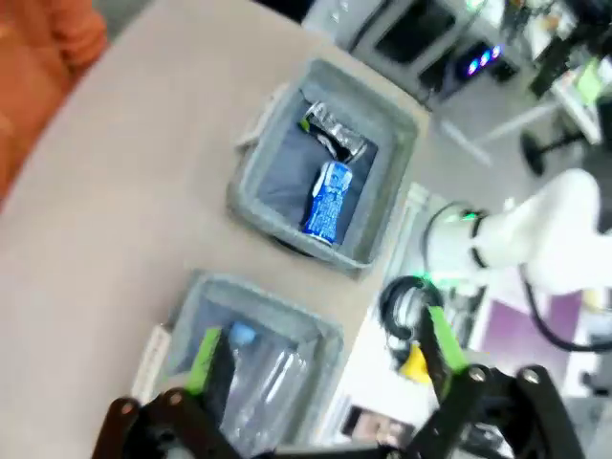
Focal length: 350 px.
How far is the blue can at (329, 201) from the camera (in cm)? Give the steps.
Physical size ≈ 4.5 cm
Edge pixels: (313, 197), (342, 205)
Size in pixels = √((342 − 313)² + (205 − 197)²) = 30 px
Distance = focal length × physical size ÷ size in pixels = 350 × 4.5 ÷ 30 = 52.5 cm
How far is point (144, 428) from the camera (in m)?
0.08
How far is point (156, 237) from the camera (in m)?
0.45
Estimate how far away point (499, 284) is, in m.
0.81
